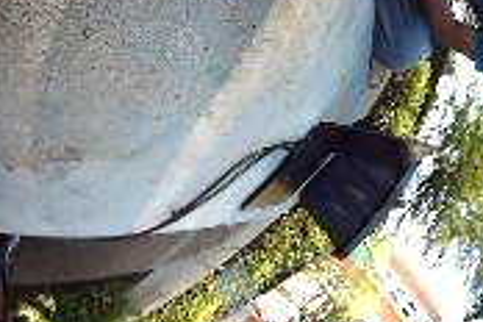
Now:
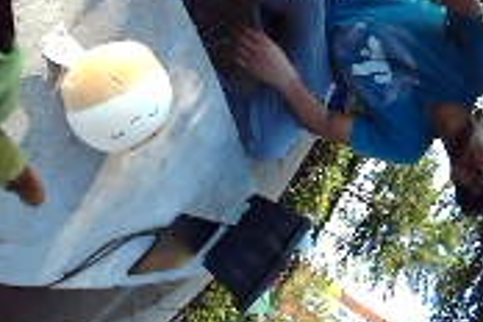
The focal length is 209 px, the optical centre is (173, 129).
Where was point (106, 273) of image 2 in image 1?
[218, 207]
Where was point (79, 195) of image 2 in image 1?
[236, 52]
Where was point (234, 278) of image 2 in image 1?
[338, 216]
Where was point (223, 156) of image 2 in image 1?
[360, 52]
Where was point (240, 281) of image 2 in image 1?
[344, 219]
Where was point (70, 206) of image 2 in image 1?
[218, 75]
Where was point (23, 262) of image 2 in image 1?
[115, 197]
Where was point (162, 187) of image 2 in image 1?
[317, 73]
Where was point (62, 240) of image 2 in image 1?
[188, 149]
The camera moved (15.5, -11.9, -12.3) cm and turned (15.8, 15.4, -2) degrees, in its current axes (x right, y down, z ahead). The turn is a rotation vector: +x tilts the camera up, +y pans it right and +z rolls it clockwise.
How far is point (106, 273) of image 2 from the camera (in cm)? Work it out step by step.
Same point in image 1: (218, 207)
Lens distortion: too large to triangulate
Estimated depth ≈ 45.3 cm
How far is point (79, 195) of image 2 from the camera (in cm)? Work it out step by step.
Same point in image 1: (236, 52)
Lens distortion: too large to triangulate
Estimated depth ≈ 30.6 cm
